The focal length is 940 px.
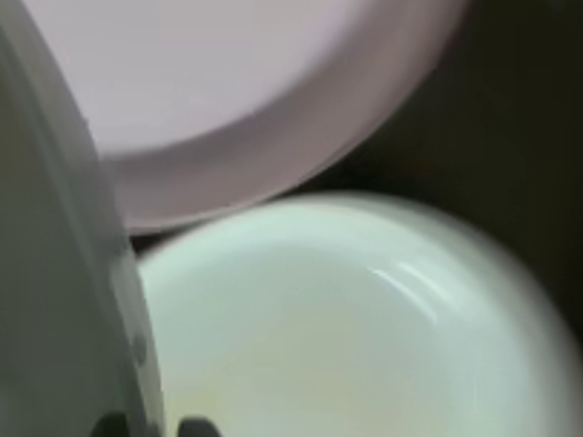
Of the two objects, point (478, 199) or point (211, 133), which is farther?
point (478, 199)

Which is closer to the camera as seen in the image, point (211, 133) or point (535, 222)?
point (211, 133)

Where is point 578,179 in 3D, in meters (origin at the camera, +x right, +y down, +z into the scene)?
(0.096, -0.014, 0.335)

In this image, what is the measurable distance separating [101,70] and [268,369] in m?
0.099

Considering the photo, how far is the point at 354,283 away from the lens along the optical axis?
288 millimetres

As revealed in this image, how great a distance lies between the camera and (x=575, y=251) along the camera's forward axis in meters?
0.337

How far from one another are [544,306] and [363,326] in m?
0.074

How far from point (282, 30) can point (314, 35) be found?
10 mm

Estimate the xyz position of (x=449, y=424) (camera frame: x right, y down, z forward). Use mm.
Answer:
(48, 64, 312)

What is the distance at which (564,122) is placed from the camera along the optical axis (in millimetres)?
330

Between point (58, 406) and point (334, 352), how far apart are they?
18.8cm

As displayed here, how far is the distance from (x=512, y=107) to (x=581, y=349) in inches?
3.46

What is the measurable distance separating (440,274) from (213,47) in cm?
10.1

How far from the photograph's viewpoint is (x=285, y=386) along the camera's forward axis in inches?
11.15

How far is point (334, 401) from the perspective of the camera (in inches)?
11.50

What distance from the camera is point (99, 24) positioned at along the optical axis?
250 mm

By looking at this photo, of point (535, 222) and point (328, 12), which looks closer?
point (328, 12)

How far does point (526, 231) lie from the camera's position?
0.326 meters

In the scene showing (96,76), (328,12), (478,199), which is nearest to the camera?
(96,76)

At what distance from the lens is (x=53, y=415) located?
106 millimetres

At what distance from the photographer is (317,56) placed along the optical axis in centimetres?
28.0

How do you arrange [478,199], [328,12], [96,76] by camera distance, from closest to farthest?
[96,76]
[328,12]
[478,199]

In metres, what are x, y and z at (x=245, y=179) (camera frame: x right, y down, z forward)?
(-0.014, -0.012, 0.275)
